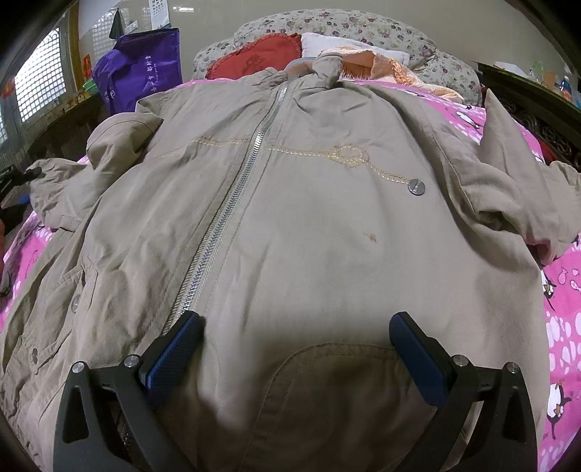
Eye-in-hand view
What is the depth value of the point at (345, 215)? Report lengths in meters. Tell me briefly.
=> Roughly 0.142 m.
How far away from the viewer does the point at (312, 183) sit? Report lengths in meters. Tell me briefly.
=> Estimated at 0.160 m.
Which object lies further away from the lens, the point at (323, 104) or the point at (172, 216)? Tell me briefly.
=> The point at (323, 104) sits farther back.
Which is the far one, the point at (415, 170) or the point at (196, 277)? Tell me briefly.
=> The point at (415, 170) is the farther one.
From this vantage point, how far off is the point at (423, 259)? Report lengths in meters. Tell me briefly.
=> 0.122 m.
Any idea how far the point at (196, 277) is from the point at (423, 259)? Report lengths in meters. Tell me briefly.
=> Roughly 0.135 m.
